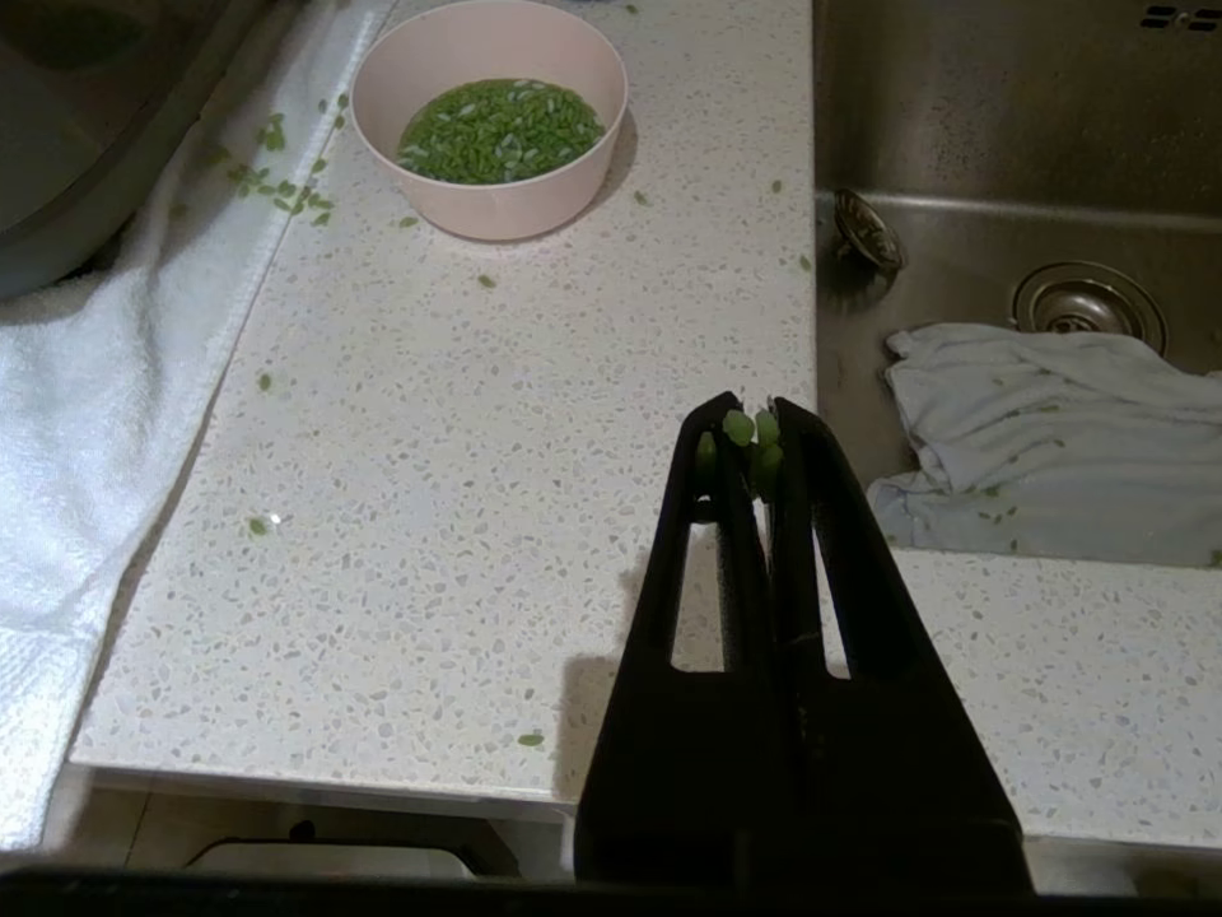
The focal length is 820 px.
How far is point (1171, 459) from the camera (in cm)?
57.7
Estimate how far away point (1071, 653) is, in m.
0.299
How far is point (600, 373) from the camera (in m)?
0.355
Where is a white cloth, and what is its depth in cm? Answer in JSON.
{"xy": [1101, 456], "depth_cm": 57.2}
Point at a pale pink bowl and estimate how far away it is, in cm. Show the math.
Position in the image: (479, 40)
Opposite edges: (356, 75), (612, 153)
Apparent size = √((612 - 356)² + (153 - 75)²) = 268 px
Real size ≈ 12.3 cm
Depth = focal length · real size / apparent size = 820 · 12.3 / 268 = 37.6 cm
